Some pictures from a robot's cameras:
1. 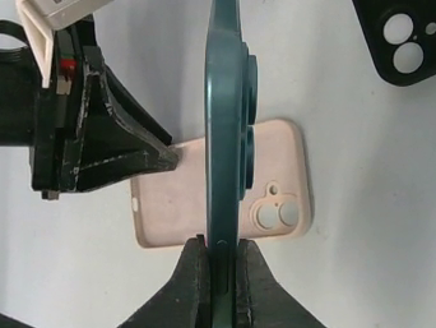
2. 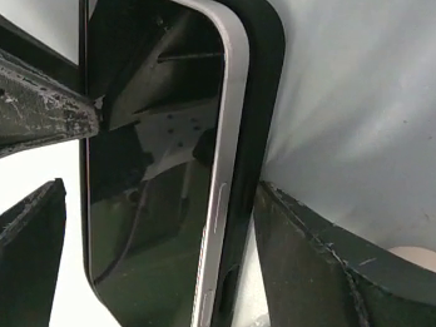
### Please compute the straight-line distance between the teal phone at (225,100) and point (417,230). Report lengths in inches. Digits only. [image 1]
7.8

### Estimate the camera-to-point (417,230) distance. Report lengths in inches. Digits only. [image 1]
10.5

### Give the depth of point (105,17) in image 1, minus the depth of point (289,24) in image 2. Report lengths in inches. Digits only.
12.0

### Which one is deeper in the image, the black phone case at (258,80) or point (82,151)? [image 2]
point (82,151)

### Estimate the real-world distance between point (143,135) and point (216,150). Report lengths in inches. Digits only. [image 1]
8.8

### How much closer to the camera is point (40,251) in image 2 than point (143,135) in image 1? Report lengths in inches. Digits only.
8.4

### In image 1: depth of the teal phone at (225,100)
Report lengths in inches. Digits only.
4.2

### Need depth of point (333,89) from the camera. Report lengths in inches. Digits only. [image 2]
5.1

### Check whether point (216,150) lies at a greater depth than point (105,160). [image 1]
nope

